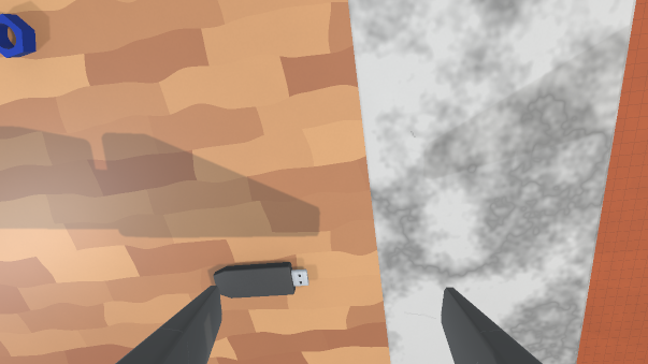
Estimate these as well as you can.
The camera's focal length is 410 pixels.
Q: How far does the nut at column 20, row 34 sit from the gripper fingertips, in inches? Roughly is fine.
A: 6 in
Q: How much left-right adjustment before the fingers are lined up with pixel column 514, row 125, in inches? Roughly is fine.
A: right: 3 in
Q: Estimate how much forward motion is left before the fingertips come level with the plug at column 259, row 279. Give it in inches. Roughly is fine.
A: 2 in
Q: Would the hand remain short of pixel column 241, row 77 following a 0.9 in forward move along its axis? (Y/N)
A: Y
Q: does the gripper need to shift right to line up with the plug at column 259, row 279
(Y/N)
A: N
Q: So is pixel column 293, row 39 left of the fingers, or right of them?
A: left
